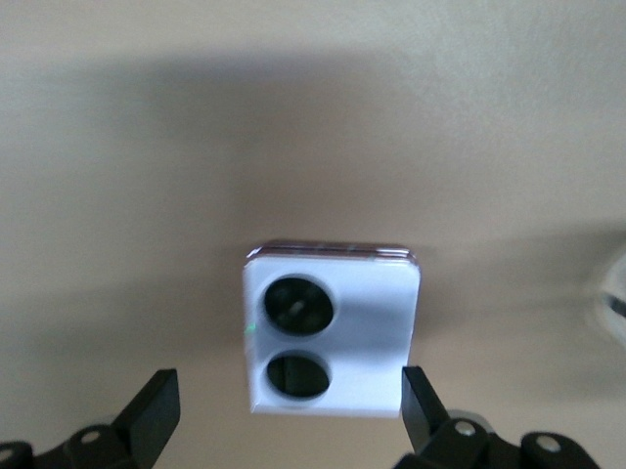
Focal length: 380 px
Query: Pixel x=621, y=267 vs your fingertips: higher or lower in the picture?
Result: Higher.
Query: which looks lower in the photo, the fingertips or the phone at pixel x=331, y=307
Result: The fingertips.
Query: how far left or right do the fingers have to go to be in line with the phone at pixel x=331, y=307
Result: Right by 1.8 centimetres.
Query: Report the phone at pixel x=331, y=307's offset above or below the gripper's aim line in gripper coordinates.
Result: Up by 2.6 centimetres.
